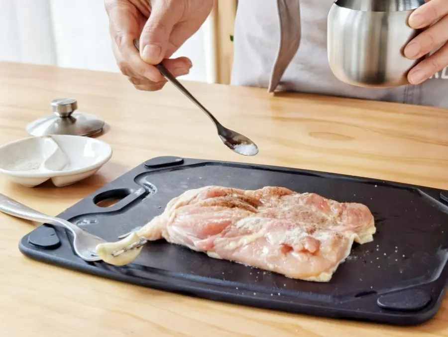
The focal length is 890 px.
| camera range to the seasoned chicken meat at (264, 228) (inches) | 26.2 |
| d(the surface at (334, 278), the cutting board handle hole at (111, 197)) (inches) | 8.9 |
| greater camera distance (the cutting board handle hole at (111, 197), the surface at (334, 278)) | cutting board handle hole at (111, 197) |
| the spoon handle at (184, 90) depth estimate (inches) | 29.6 |
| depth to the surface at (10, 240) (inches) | 27.4 |
